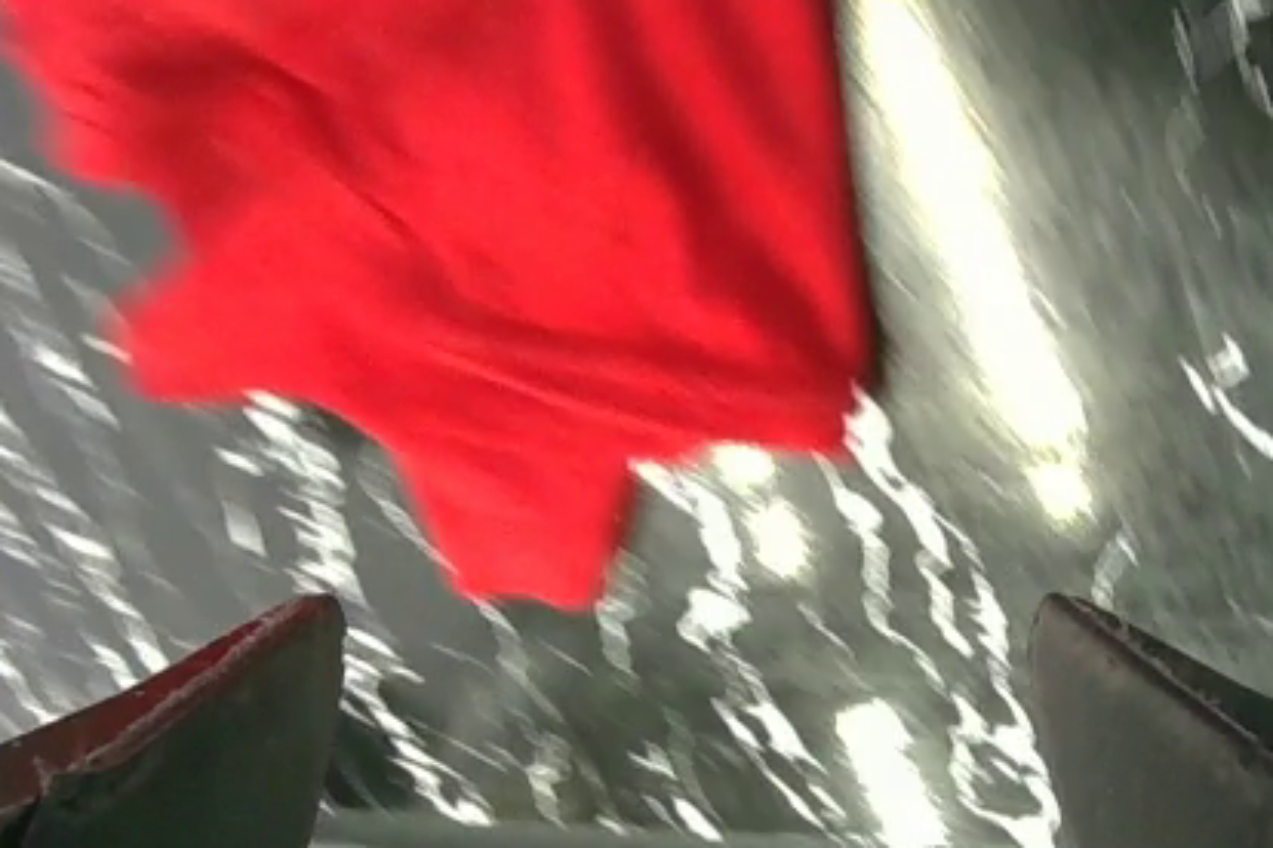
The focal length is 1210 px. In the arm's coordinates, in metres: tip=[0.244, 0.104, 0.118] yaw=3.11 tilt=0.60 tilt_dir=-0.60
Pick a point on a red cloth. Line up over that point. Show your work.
Red cloth: pixel (435, 4)
Where the gripper would land: (972, 301)
Gap right in the image ≈ -0.107 m
Gap up in the image ≈ 0.048 m
Image right, in the arm's axes = (cos(yaw), sin(yaw)) = (cos(3.11), sin(3.11)) = (-1.000, 0.032)
Image up, in the arm's axes = (-sin(yaw), cos(yaw)) = (-0.032, -1.000)
Move = gap right × image right + gap up × image up = -0.107 × (-1.000, 0.032) + 0.048 × (-0.032, -1.000) = (0.105, -0.051) m
Target = tip + move = (0.244, 0.104) + (0.105, -0.051) = (0.349, 0.053) m
Distance to move = √(0.105² + (-0.051)²) = 0.117 m
Lined up before the move (within 0.02 m)? 0.117 ≥ 0.02, so no
